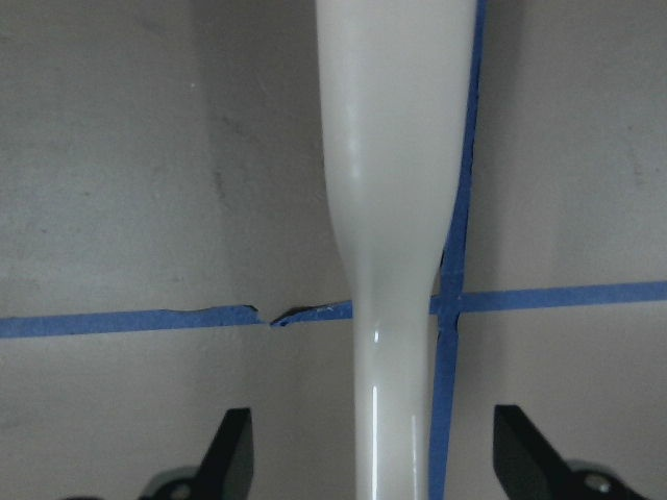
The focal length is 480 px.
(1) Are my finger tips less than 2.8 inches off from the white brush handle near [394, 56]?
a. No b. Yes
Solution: a. No
